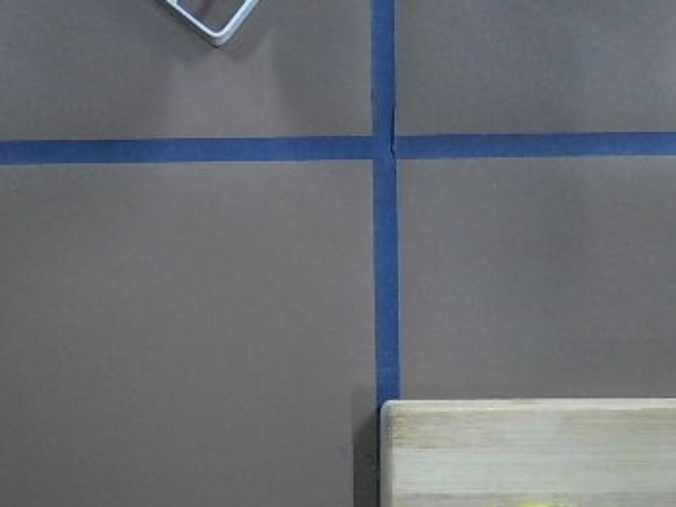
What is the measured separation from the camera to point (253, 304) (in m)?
0.375

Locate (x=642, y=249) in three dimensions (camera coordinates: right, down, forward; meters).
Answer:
(0.126, -0.001, 0.396)

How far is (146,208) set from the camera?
371 mm

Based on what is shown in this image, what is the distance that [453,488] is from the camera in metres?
0.367

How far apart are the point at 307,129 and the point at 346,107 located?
19 mm

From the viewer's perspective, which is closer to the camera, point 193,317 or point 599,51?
point 193,317

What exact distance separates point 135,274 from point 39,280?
40 mm

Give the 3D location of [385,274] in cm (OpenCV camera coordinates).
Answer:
(2.0, 0.9, 38.2)

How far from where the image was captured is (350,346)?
0.379 m

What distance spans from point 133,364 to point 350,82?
149 millimetres

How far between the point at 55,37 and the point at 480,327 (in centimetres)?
21.5

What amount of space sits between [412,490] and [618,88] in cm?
18.8

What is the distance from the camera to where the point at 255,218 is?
377 millimetres

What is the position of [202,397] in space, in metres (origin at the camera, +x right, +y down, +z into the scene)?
(-0.056, 0.060, 0.370)

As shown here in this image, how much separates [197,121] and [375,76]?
0.253 ft

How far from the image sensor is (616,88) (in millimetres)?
398

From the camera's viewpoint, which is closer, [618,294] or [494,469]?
[494,469]

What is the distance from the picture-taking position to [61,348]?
1.194 feet

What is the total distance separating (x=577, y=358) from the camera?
0.390 m

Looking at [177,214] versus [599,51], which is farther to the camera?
[599,51]

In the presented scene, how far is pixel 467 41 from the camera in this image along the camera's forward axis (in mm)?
391
